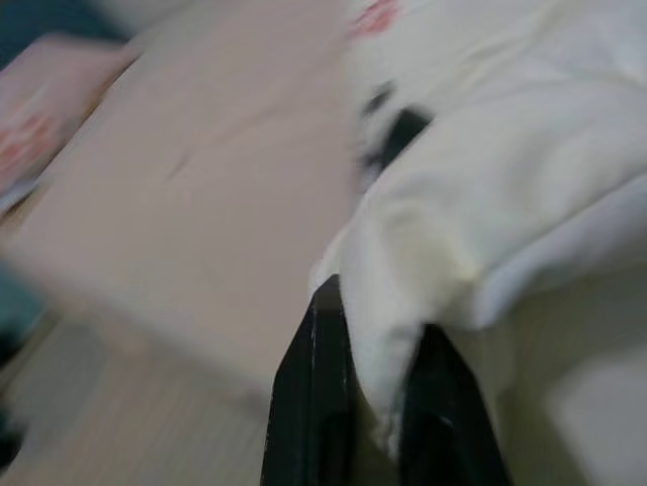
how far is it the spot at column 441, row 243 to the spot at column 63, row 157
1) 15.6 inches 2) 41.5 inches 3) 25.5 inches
2
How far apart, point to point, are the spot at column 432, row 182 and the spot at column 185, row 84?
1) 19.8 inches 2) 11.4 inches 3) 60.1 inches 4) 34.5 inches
4
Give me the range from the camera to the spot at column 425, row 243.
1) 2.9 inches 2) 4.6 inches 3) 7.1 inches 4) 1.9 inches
1
